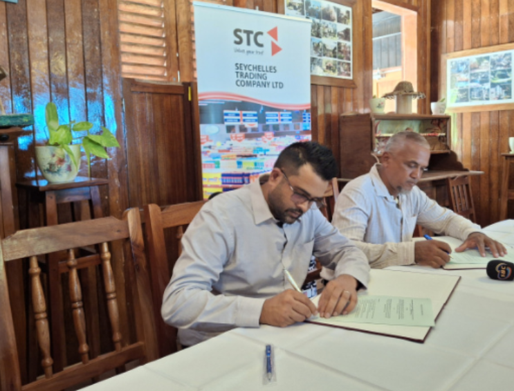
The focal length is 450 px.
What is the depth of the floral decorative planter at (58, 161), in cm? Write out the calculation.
Endpoints: (36, 160), (80, 160)
True span ≈ 20.6 cm
Span in pixels = 80 - 36 = 44 px
Depth = focal length × true span / span in pixels = 450 × 20.6 / 44 = 210.7 cm
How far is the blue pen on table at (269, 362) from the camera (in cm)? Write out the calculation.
Endpoints: (268, 344), (269, 380)
True span ≈ 6.8 cm
Span in pixels = √((269 - 268)² + (380 - 344)²) = 36 px
Depth = focal length × true span / span in pixels = 450 × 6.8 / 36 = 85.0 cm
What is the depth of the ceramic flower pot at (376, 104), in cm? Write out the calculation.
Endpoints: (377, 97), (377, 113)
True span ≈ 13.5 cm
Span in pixels = 113 - 97 = 16 px
Depth = focal length × true span / span in pixels = 450 × 13.5 / 16 = 379.7 cm
